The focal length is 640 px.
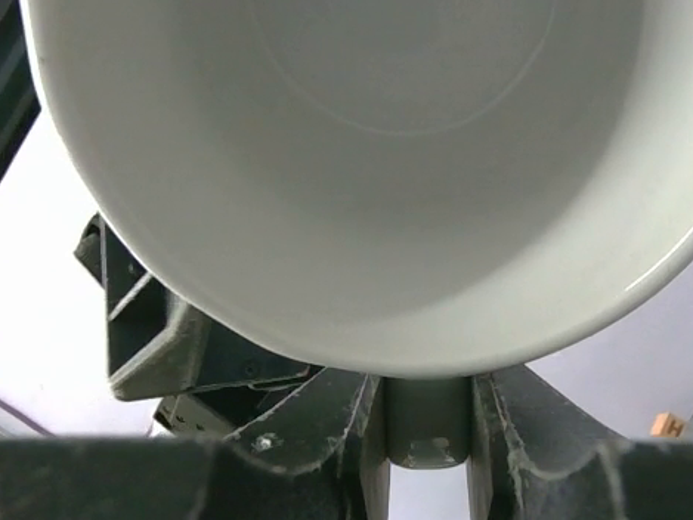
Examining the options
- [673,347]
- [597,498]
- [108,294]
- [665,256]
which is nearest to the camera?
[597,498]

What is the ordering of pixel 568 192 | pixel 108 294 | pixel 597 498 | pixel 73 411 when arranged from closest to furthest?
1. pixel 597 498
2. pixel 568 192
3. pixel 108 294
4. pixel 73 411

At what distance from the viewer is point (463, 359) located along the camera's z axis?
8.9 cm

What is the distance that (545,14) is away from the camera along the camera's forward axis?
0.380 feet

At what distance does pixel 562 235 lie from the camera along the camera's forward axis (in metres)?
0.099

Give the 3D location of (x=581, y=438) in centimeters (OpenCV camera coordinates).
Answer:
(2.8, 2.1, 7.2)

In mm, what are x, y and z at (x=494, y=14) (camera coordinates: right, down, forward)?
(29, -48, 120)

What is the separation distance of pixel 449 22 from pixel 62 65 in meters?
0.071

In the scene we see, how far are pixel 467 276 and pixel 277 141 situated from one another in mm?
43

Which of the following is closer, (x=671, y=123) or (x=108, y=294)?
(x=671, y=123)

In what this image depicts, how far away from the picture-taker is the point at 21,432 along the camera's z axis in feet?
3.070

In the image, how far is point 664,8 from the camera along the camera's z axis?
9.4 centimetres

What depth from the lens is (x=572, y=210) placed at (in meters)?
0.100

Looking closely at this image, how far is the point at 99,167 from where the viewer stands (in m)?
0.089

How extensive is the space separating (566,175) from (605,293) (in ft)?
0.089

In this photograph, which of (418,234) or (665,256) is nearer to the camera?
(665,256)

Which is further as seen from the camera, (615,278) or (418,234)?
(418,234)

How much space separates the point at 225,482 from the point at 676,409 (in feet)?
2.812

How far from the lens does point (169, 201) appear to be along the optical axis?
3.80 inches

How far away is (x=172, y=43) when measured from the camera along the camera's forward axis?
104mm

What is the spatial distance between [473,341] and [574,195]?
3.2 centimetres

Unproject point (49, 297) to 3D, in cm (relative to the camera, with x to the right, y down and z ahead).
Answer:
(-39.7, 5.1, 92.9)

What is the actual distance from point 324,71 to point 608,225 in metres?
0.063
